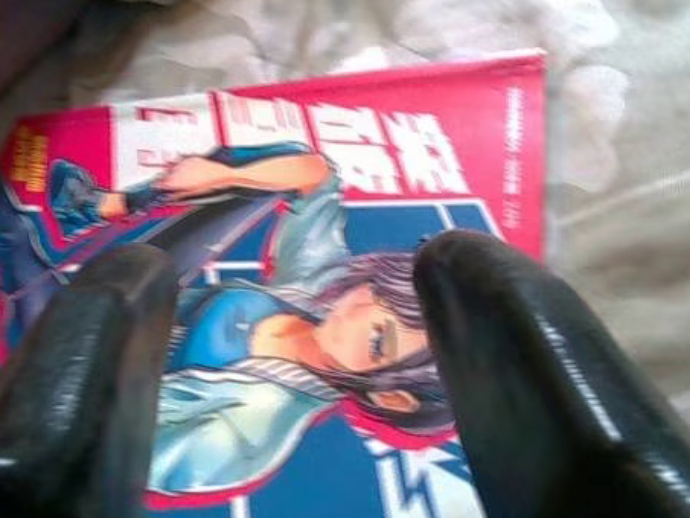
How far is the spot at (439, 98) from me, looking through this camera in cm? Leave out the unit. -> 19.7
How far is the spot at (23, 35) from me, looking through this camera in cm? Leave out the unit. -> 27.8
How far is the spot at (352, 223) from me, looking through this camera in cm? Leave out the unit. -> 18.0
